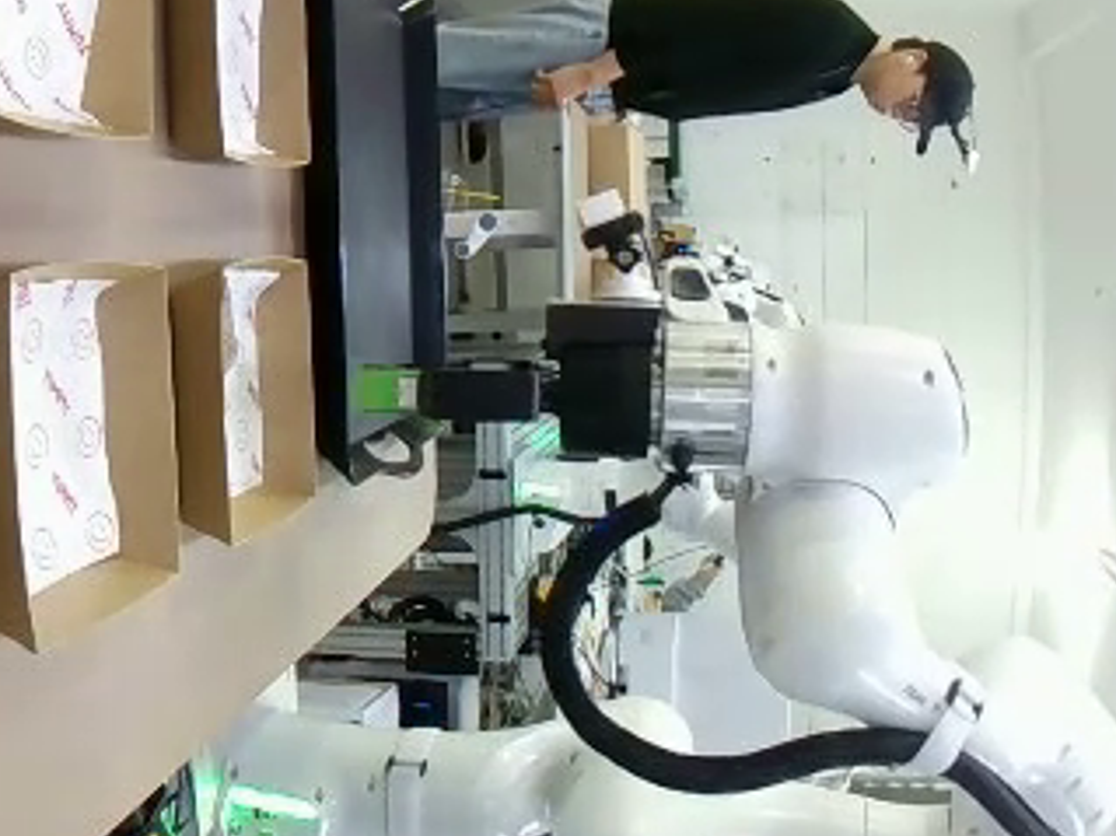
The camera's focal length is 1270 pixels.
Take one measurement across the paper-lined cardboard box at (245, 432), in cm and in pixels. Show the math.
Physical size: about 15.4 cm
Opposite edges: (238, 261), (250, 537)
Size in the image = sqrt((250 - 238)^2 + (537 - 261)^2) = 276 px
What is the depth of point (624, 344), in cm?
66.2
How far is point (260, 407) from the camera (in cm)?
74.8
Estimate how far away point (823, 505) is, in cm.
66.8
